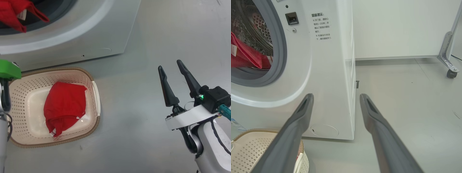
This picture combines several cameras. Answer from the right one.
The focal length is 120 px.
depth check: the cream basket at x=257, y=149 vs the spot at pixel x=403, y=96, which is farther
The spot at pixel x=403, y=96.
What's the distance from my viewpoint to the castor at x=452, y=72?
0.720 meters.
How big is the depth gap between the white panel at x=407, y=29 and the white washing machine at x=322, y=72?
0.471 meters.
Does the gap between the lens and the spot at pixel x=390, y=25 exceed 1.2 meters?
No.
